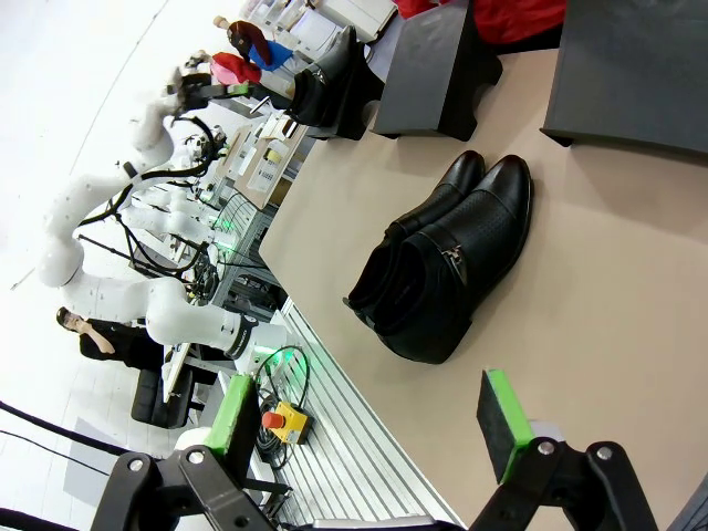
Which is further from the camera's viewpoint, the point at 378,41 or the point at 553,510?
the point at 378,41

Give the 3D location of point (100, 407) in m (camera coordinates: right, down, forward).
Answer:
(-2.010, 1.042, 2.546)

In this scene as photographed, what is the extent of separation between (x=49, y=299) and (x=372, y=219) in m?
3.752

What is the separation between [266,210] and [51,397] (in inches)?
90.71

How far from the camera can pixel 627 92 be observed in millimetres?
289

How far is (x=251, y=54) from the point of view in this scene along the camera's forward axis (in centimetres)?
385.2

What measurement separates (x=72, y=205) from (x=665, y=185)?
1062 millimetres

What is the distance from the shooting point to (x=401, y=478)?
59.7 centimetres

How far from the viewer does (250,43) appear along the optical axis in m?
3.698

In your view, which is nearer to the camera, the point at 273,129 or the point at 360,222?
the point at 360,222

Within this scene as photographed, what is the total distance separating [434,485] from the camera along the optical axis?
0.390 meters

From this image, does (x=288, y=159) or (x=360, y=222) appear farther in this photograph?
(x=288, y=159)

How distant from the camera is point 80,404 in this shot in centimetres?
245.3

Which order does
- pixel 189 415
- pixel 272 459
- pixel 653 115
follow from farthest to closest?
1. pixel 189 415
2. pixel 272 459
3. pixel 653 115

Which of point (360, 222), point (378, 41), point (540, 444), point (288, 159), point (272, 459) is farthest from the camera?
point (378, 41)

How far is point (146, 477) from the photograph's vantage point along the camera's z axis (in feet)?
0.309

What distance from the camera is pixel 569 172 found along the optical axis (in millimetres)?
406

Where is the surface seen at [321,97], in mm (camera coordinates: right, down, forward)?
(-89, -412, 881)

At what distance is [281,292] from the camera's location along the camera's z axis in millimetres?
2570

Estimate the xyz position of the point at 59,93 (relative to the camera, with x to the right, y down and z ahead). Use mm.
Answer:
(-2953, -1772, 2878)

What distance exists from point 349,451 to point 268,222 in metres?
1.437

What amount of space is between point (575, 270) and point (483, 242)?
0.337ft

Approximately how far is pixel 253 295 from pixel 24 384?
2027 millimetres
